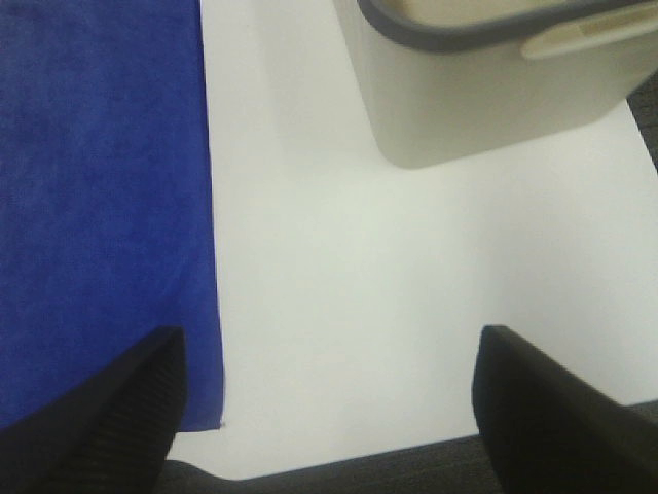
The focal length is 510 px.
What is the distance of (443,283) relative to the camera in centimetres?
42.8

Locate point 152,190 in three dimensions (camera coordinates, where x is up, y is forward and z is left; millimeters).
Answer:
(34, 464, 159)

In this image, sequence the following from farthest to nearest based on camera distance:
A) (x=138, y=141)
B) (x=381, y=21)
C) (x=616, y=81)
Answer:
(x=138, y=141) → (x=616, y=81) → (x=381, y=21)

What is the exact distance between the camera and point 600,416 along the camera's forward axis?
0.080 metres

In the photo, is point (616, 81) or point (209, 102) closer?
point (616, 81)

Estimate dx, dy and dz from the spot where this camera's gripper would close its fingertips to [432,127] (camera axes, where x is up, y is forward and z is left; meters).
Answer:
(0.104, 0.249, -0.074)

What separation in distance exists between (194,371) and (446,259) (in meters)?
0.226

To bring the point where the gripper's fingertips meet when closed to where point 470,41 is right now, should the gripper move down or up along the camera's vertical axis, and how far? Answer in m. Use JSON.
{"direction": "up", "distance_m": 0.128}

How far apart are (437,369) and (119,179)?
0.322 meters

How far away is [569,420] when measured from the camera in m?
0.081

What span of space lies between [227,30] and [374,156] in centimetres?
19.9

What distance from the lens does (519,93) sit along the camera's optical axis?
345mm

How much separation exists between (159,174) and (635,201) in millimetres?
416

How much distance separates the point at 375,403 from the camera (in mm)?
403

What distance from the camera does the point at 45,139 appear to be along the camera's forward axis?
0.484 metres

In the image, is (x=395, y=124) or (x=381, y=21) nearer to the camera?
(x=381, y=21)

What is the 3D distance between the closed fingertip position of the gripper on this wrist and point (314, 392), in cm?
30.4

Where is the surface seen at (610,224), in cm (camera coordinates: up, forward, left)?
(0.4, 43.7, -23.6)

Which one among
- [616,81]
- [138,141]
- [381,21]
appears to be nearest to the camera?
[381,21]

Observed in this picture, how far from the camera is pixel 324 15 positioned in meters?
0.511

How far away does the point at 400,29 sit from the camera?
0.270 meters

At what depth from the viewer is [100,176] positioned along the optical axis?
471mm

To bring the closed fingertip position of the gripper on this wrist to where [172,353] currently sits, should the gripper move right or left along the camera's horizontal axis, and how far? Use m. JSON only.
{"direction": "left", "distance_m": 0.033}

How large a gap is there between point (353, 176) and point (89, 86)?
26.9 cm

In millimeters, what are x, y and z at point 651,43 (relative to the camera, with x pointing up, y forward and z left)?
(114, 319, -198)

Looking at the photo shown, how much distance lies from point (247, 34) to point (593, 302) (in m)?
0.397

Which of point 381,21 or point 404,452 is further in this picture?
point 404,452
